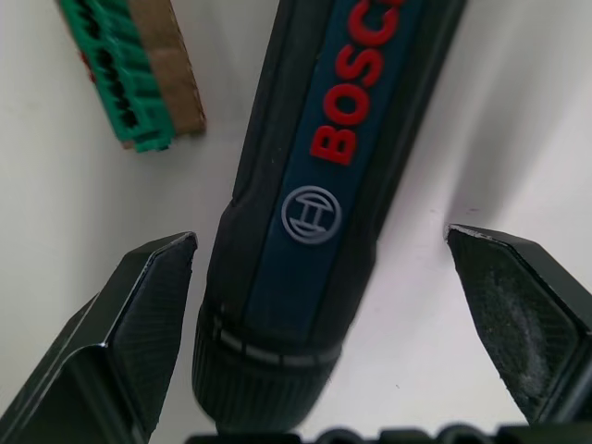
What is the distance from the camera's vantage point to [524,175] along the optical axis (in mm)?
98

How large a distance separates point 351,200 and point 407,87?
0.080 feet

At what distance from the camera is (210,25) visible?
0.093 metres

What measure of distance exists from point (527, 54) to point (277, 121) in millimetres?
65

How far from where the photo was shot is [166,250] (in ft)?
0.270

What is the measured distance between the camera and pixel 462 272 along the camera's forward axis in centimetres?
9.1

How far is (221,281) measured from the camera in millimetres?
79

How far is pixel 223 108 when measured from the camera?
0.324 feet

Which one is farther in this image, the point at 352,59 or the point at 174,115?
the point at 174,115

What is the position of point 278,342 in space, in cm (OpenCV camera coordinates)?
(-0.4, 2.9, 8.5)

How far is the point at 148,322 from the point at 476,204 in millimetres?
89

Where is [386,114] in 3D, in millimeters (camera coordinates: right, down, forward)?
(18, -20, 71)

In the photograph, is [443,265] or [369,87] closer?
[369,87]

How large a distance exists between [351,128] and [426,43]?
0.021m

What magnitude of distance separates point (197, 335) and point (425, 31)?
82 millimetres

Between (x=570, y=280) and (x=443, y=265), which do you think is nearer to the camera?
(x=570, y=280)

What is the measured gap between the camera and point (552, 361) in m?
0.064

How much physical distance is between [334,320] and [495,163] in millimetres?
61

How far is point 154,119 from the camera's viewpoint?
0.304 feet

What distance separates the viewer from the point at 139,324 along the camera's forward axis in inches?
2.66

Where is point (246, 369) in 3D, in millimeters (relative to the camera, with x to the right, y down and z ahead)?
(-12, 36, 85)
